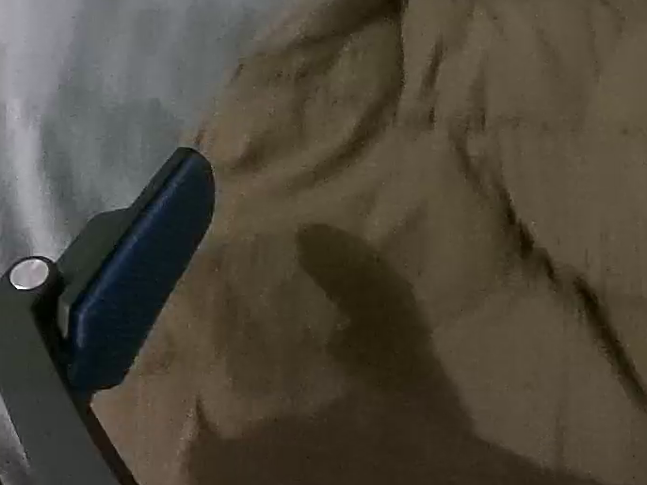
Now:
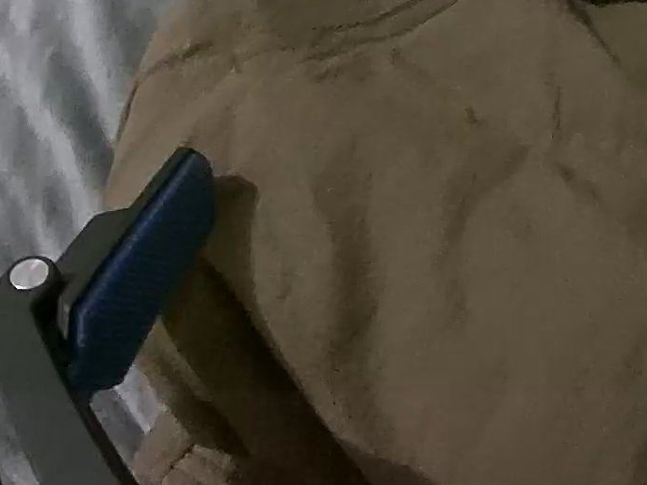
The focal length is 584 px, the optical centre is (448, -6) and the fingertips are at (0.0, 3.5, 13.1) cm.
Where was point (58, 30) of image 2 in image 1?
[2, 202]
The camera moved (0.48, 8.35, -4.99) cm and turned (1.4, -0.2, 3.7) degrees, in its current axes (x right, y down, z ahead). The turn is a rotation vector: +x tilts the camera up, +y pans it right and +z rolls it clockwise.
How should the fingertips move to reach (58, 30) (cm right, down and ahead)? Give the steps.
In image 1: (2, 202)
Lens distortion: too large to triangulate
Depth: about 22.3 cm
Right of the camera: about -17.8 cm
Down from the camera: about 1.6 cm
Offset = (right, down, depth) - fingertips = (-17.8, 1.6, 22.3) - (0.0, 3.5, 13.1) = (-17.8, -1.9, 9.2) cm
If I closed now, would that point be between the fingertips? no
